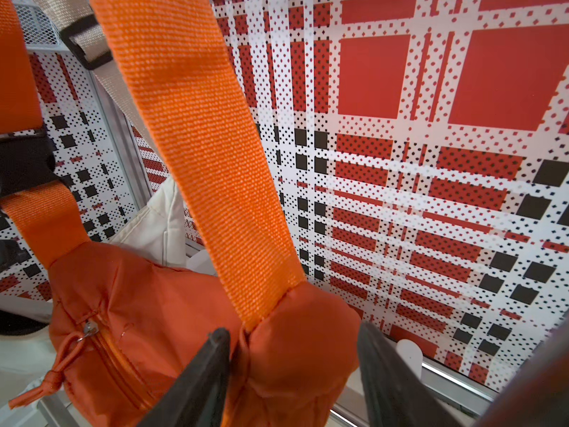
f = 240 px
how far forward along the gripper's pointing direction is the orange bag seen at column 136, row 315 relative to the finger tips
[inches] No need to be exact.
That'd be 3 inches.

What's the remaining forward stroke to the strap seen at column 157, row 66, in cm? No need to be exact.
Around 2 centimetres to go.

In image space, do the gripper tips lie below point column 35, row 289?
Yes.

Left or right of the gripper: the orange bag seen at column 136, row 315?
It's left for the orange bag seen at column 136, row 315.

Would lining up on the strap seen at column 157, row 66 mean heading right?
No.

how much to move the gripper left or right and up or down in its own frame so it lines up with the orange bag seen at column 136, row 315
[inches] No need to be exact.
You'd move 6 inches left and 3 inches down.

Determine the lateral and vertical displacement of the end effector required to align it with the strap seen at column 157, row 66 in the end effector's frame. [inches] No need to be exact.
Move 2 inches left and 4 inches up.

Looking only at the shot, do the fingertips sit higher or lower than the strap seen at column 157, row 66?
In the shot, the fingertips appear lower than the strap seen at column 157, row 66.

